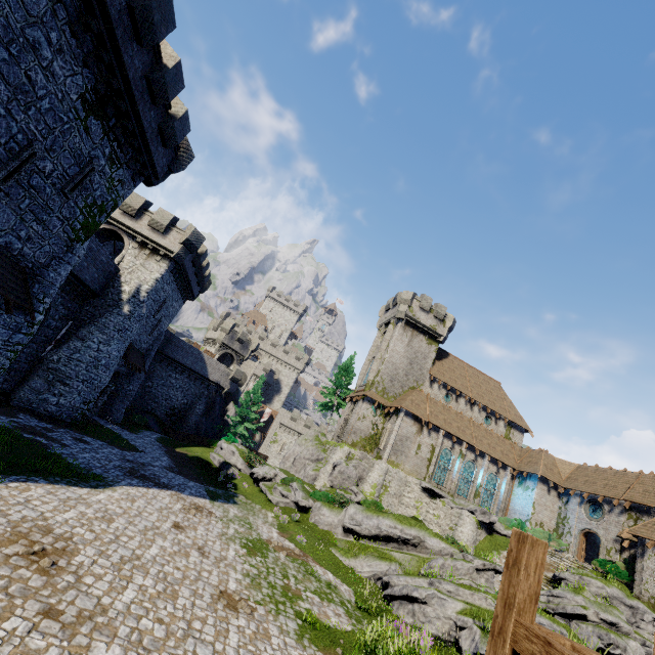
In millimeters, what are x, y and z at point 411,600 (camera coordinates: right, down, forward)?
(3950, 12759, 15320)

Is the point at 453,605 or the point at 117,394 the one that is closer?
the point at 453,605

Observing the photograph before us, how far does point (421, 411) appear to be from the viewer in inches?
1374

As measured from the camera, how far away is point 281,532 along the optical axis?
19703 millimetres

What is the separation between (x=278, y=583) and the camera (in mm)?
12617

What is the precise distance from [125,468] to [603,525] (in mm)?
38338

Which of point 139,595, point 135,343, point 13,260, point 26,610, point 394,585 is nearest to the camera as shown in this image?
point 26,610

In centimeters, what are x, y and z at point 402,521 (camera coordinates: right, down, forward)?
(487, 1256, 2120)

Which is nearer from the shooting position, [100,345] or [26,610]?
[26,610]

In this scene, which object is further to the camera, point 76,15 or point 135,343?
point 135,343

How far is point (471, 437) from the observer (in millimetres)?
35875

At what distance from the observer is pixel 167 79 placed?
46.0 feet

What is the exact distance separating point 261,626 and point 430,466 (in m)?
27.6

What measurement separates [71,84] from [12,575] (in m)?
14.5

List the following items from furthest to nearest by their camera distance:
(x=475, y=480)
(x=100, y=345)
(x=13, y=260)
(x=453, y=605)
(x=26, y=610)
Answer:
(x=475, y=480)
(x=100, y=345)
(x=453, y=605)
(x=13, y=260)
(x=26, y=610)

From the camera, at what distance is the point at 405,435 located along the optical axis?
33.8m

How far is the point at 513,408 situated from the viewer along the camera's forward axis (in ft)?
141

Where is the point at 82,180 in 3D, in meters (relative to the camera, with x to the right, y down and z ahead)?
(-10.41, -6.24, 13.91)

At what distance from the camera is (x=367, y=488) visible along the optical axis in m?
30.3

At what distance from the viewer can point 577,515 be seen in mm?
31156

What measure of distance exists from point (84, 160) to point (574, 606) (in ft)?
113

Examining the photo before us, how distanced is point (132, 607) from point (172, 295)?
27.6m

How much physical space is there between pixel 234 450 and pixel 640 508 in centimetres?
3516
